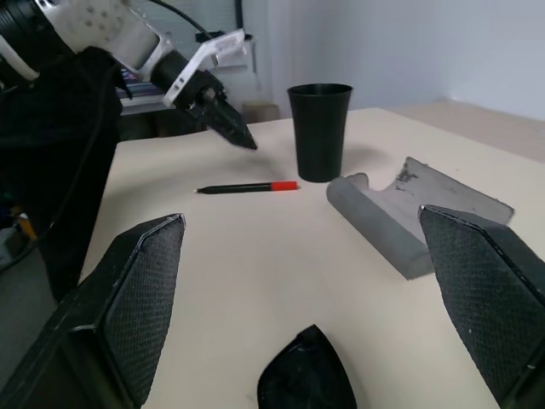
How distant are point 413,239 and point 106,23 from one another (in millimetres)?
353

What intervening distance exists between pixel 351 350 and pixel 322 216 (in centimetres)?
17.6

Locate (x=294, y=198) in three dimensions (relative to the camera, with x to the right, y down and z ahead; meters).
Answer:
(0.031, -0.007, 0.415)

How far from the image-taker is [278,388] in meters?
0.19

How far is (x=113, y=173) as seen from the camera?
54.5 centimetres

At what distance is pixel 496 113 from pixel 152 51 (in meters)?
0.70

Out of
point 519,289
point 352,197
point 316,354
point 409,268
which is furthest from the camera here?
point 352,197

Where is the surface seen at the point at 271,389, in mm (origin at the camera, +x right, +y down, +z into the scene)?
(1, 107, 192)

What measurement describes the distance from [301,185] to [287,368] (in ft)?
0.91

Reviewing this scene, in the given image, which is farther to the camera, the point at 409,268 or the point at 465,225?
the point at 409,268

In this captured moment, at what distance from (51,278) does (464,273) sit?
92.2 cm

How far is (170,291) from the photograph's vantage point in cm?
8.7

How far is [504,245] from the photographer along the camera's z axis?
6.9cm

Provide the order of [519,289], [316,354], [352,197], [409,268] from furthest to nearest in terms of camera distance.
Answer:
[352,197], [409,268], [316,354], [519,289]

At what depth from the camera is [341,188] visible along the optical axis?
362 millimetres

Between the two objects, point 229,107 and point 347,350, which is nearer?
point 347,350

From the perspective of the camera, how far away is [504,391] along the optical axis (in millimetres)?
65

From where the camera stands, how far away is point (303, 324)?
0.24 metres

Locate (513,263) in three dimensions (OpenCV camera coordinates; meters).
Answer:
(0.047, 0.012, 0.065)

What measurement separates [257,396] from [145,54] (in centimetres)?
35.4

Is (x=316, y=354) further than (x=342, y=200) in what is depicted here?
No

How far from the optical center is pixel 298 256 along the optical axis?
1.033 feet

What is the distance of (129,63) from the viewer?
1.204 ft
